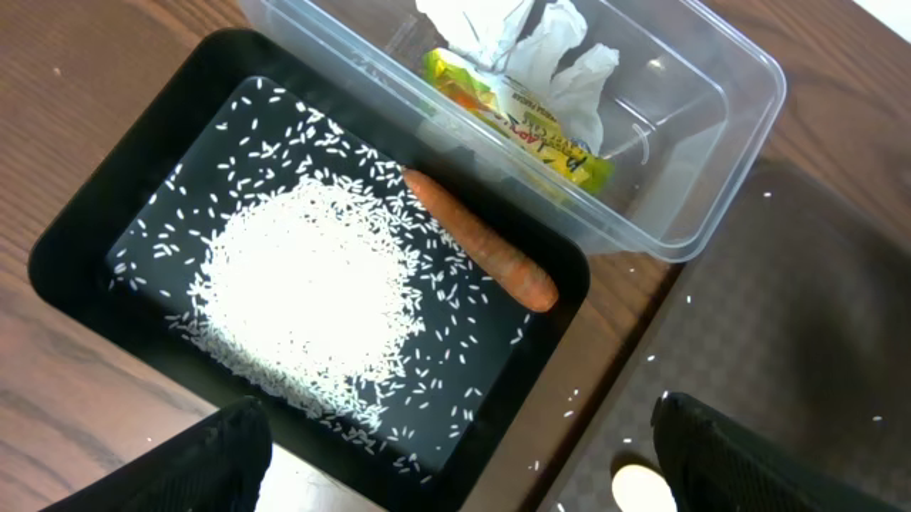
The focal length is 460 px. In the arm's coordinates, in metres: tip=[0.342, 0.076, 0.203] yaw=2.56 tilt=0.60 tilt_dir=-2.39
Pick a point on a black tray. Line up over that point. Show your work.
Black tray: at (121, 307)
Spot straight below the gripper: (404, 348)
Gap right in the picture ~ -0.172 m
Gap up in the picture ~ 0.023 m
Picture right, in the arm's axes = (cos(yaw), sin(yaw)) = (cos(2.56), sin(2.56)) = (-0.836, 0.549)
Picture up, in the arm's axes = (-sin(yaw), cos(yaw)) = (-0.549, -0.836)
Move = gap right * picture right + gap up * picture up = -0.172 * (-0.836, 0.549) + 0.023 * (-0.549, -0.836) = (0.131, -0.114) m
Goal = tip + move = (0.342, 0.076) + (0.131, -0.114) = (0.473, -0.038) m
Distance to move = sqrt(0.131**2 + (-0.114)**2) = 0.174 m
Lined up before moving (within 0.02 m)? 0.174 >= 0.02, so no
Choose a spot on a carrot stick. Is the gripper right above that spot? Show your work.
Carrot stick: at (504, 262)
Spot straight below the gripper: (404, 348)
Gap right in the picture ~ 0.060 m
Gap up in the picture ~ 0.055 m
Picture right, in the arm's axes = (cos(yaw), sin(yaw)) = (cos(2.56), sin(2.56)) = (-0.836, 0.549)
Picture up, in the arm's axes = (-sin(yaw), cos(yaw)) = (-0.549, -0.836)
Move = gap right * picture right + gap up * picture up = 0.060 * (-0.836, 0.549) + 0.055 * (-0.549, -0.836) = (-0.080, -0.013) m
Goal = tip + move = (0.342, 0.076) + (-0.080, -0.013) = (0.262, 0.063) m
Distance to move = sqrt((-0.080)**2 + (-0.013)**2) = 0.081 m
Lined up (within 0.02 m)? 0.081 >= 0.02, so no
